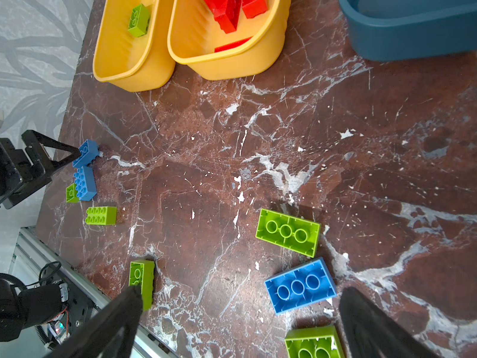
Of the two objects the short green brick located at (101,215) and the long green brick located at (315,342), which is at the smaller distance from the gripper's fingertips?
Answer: The long green brick
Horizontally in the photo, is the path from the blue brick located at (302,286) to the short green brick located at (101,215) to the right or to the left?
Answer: Left
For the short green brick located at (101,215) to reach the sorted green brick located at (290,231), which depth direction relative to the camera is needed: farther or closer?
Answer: Closer
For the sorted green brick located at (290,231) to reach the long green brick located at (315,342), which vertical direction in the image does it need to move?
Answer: Down
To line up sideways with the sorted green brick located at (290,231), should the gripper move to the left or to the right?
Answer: Right
